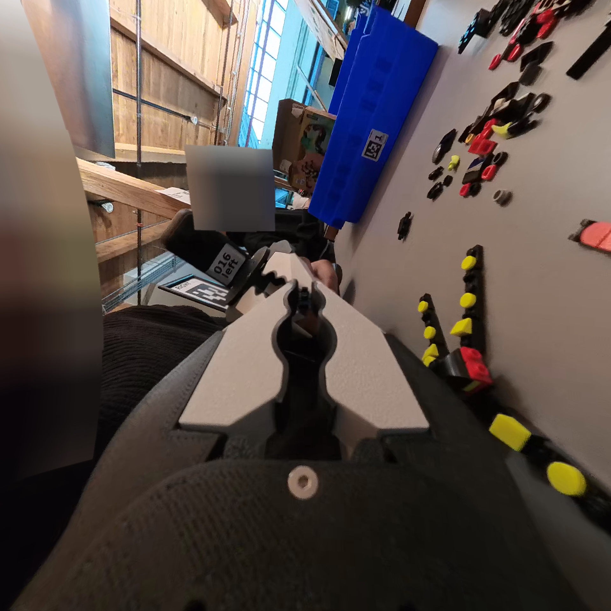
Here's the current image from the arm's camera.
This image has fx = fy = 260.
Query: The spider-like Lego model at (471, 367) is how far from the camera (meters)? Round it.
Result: 0.11 meters
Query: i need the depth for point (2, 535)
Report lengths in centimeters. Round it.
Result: 17 centimeters
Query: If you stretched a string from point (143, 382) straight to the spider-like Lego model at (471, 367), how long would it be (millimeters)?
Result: 276 millimeters
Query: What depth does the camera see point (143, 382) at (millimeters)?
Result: 252 millimeters
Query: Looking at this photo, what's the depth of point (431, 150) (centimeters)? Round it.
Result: 26 centimeters
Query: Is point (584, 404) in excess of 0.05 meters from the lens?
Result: yes
